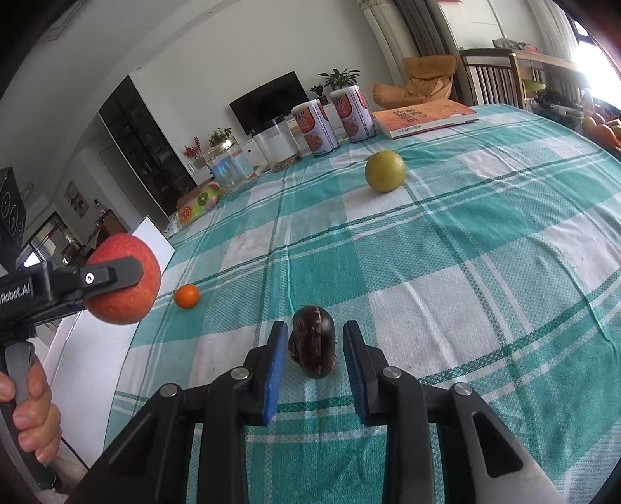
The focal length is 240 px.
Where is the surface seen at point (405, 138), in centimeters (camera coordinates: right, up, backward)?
(16.8, 23.6, -37.2)

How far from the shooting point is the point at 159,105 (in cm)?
207.7

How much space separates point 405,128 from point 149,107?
3.40 meters

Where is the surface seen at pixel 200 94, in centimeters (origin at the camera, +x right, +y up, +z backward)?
(-140.9, 213.0, -211.9)

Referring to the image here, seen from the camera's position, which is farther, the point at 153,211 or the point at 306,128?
the point at 153,211

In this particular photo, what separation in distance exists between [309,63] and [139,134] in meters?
2.39

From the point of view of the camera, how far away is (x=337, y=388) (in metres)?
0.14

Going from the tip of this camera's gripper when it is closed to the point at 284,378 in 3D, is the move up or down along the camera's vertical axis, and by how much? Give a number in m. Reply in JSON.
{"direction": "down", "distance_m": 0.043}

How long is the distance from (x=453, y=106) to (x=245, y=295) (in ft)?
1.76

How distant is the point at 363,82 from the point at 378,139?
8.316ft

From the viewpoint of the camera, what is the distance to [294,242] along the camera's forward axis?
27.3cm

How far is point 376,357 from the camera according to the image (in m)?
0.09

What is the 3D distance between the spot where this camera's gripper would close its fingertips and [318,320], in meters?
0.008

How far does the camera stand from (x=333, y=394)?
13.4 cm

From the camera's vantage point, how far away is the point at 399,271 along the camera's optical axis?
0.599 ft

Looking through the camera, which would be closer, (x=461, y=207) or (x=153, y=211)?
(x=461, y=207)

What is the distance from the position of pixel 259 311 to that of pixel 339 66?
2.93 m

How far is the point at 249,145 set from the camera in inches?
97.83

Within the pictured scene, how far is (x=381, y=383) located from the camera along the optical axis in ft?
0.24

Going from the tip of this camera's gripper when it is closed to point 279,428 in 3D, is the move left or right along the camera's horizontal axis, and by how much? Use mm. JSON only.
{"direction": "left", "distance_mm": 24}

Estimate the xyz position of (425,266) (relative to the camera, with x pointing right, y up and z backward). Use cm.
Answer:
(8.7, 0.1, -17.4)

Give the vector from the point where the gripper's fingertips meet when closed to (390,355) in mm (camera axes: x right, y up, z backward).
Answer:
(47, -19, -9)

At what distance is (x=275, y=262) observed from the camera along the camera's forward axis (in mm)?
256

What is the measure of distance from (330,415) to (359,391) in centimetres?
6.8

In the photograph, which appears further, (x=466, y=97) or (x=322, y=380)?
(x=466, y=97)

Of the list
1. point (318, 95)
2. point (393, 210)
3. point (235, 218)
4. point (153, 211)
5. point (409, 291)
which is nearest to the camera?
point (409, 291)

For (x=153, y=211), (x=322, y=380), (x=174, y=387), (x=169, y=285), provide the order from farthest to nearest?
(x=153, y=211) > (x=169, y=285) > (x=322, y=380) > (x=174, y=387)
